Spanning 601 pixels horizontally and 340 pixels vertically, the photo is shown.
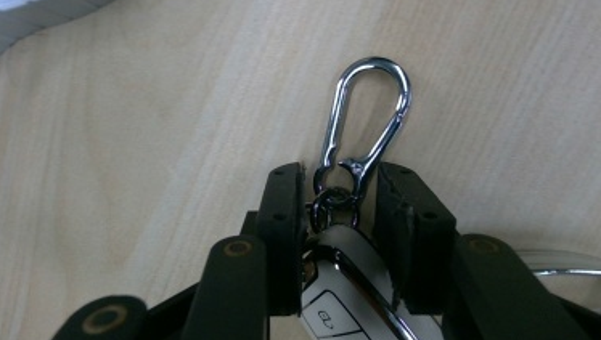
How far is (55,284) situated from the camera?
13.1 centimetres

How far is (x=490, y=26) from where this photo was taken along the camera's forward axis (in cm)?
9.8

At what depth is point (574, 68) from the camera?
0.098m

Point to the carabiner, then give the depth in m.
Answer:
(368, 119), 0.107 m

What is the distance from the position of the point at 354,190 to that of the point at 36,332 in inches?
5.29

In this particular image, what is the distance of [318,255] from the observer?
8.5 centimetres

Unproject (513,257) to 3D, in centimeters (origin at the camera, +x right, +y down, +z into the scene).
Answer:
(4.0, 1.6, 6.4)

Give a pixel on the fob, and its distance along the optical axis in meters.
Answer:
(349, 294), 0.083 meters

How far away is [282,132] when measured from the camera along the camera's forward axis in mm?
111

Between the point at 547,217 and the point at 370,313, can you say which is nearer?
the point at 370,313

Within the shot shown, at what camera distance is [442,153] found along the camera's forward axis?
0.348 feet

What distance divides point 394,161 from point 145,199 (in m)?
0.085

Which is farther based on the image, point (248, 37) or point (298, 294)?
point (248, 37)

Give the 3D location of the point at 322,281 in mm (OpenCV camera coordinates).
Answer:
(5, 27, 86)

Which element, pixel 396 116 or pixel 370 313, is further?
pixel 396 116

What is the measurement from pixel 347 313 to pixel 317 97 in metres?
0.063

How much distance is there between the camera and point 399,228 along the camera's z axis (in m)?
0.078

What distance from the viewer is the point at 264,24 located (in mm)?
106

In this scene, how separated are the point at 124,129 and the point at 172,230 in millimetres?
38

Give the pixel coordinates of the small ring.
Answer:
(335, 198)
